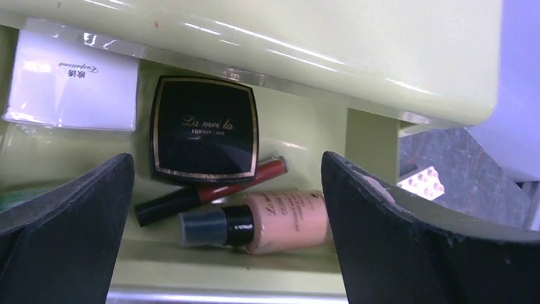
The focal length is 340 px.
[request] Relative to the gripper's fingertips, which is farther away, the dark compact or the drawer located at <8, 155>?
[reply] The drawer.
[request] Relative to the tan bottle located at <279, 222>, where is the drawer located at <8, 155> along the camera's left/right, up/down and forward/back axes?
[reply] Left 15.3 centimetres, up 4.0 centimetres, back 0.9 centimetres.
